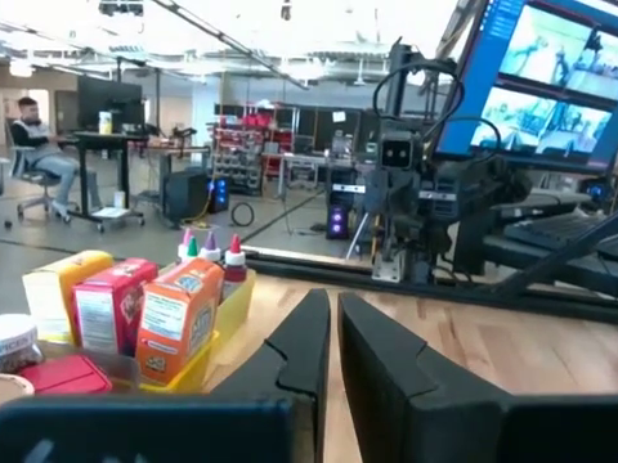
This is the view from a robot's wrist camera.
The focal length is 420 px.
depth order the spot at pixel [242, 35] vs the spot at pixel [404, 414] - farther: the spot at pixel [242, 35]
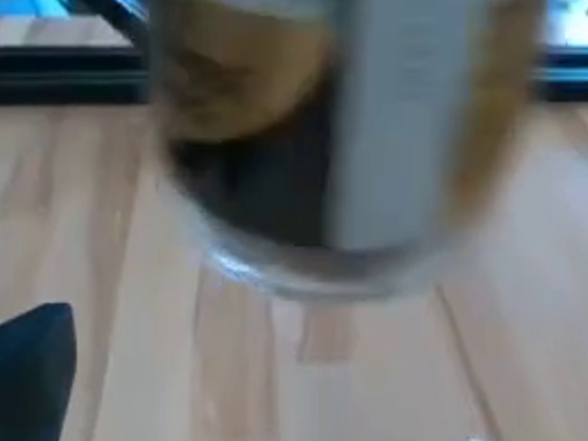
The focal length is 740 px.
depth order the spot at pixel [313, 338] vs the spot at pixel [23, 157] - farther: the spot at pixel [23, 157]
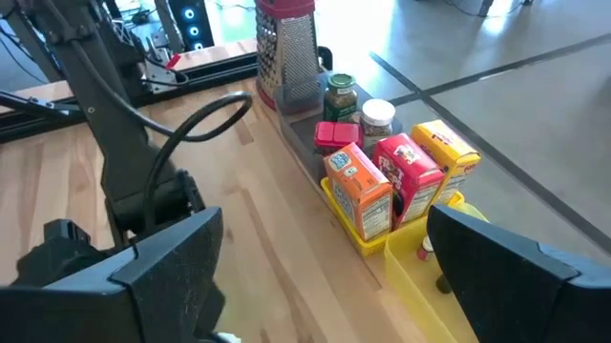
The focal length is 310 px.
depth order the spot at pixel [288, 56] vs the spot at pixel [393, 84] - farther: the spot at pixel [393, 84]
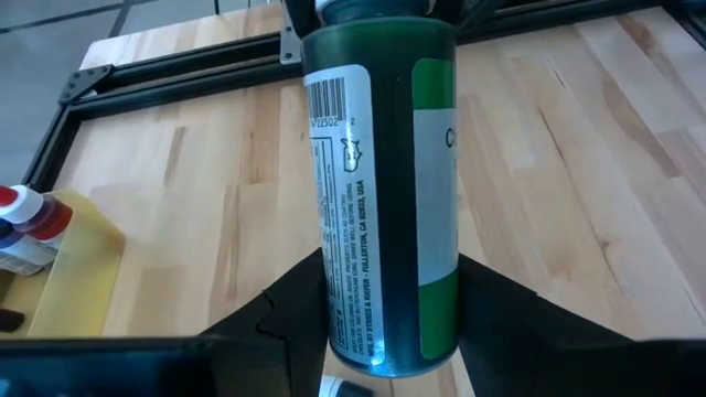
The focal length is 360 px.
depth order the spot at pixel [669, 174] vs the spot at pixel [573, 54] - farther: the spot at pixel [573, 54]
